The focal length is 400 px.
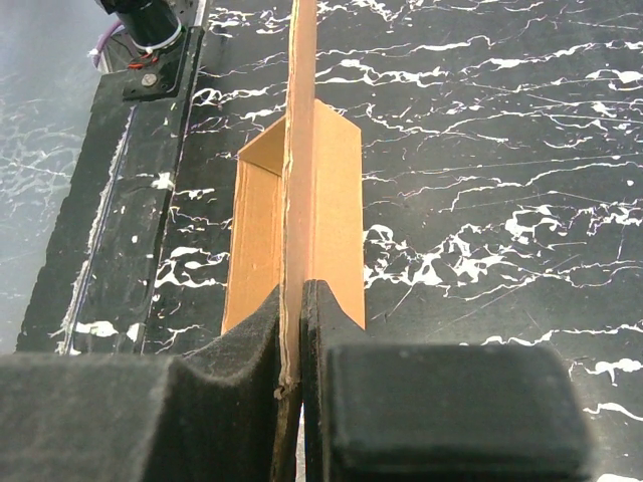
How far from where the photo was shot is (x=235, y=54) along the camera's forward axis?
47.8cm

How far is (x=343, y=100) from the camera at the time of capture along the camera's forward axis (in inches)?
16.34

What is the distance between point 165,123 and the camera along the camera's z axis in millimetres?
450

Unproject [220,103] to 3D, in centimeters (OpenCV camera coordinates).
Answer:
(-11.5, -15.9, 44.5)

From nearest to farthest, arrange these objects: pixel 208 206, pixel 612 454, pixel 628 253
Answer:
pixel 612 454 → pixel 628 253 → pixel 208 206

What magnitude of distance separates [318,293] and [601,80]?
0.403 m

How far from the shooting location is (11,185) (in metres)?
0.447

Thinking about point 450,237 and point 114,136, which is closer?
point 450,237

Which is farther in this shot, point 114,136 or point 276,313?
point 114,136

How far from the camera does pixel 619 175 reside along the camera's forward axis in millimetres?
327

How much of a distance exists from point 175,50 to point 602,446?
22.71 inches

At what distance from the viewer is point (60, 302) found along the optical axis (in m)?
0.364

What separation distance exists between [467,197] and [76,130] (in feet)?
1.472

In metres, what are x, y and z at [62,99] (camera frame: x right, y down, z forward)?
(-0.332, -0.185, 0.500)

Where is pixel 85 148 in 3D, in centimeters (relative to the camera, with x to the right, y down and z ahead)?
(-27.1, -11.1, 45.0)

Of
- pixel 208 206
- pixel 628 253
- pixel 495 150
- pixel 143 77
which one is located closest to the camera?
pixel 628 253

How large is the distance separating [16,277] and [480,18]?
559mm

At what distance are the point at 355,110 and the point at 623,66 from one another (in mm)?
258

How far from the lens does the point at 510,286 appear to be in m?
0.303

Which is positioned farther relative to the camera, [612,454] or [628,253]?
[628,253]

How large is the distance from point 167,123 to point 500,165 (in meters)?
0.357

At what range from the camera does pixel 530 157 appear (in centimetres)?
34.9

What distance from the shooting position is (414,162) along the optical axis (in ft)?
1.204
